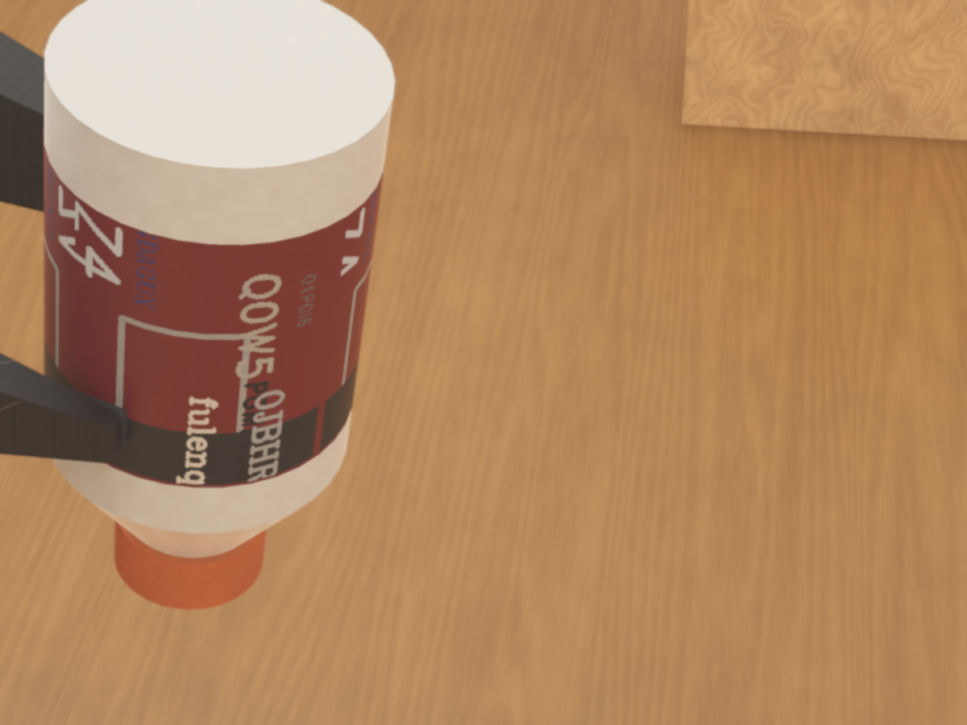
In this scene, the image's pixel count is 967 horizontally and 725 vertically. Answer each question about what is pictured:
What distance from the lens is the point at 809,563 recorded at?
4.717 feet

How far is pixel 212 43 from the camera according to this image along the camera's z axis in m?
0.339

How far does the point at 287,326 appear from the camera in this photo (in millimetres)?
339

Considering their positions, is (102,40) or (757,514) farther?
(757,514)

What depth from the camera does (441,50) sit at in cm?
201.2

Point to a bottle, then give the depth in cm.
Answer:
(210, 266), 32.5 cm

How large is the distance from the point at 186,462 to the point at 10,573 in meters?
1.131

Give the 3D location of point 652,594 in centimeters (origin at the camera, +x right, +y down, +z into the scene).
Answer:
(11.8, 16.2, 141.6)

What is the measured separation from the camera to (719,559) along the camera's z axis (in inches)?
56.77

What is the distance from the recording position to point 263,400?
34.8 centimetres

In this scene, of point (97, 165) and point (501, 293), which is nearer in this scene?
point (97, 165)

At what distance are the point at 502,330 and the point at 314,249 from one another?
1.323 meters

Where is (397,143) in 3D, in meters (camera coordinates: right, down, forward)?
(-0.080, -0.203, 1.878)

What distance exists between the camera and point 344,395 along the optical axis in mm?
367

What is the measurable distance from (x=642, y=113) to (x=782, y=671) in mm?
713

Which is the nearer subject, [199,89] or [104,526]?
[199,89]

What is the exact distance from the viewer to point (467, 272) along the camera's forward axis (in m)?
1.717

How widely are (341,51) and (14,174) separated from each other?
0.098 meters
